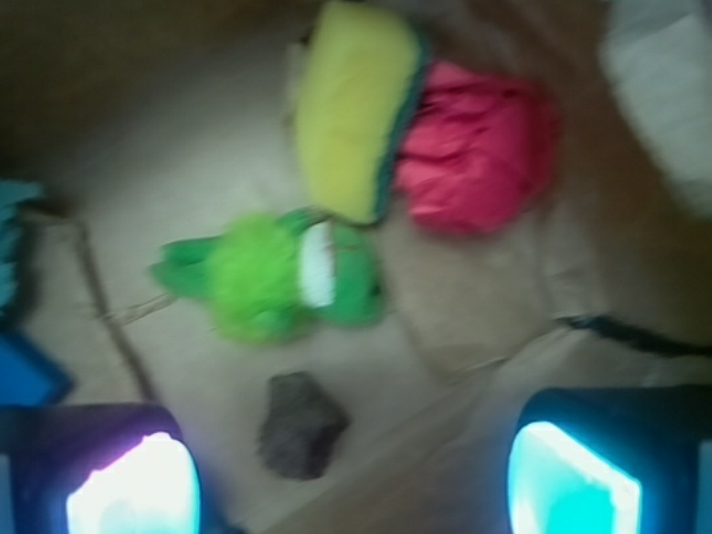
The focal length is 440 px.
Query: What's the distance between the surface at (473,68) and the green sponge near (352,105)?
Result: 59mm.
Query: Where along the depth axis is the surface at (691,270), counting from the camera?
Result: 108mm.
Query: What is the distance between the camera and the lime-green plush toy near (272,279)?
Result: 143mm.
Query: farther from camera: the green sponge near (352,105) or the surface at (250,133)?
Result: The surface at (250,133).
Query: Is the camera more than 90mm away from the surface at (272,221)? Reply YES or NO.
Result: YES.
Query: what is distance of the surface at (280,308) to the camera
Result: 145mm.
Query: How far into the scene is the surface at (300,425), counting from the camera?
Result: 143mm.
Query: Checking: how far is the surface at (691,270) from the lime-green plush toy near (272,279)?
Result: 117mm.
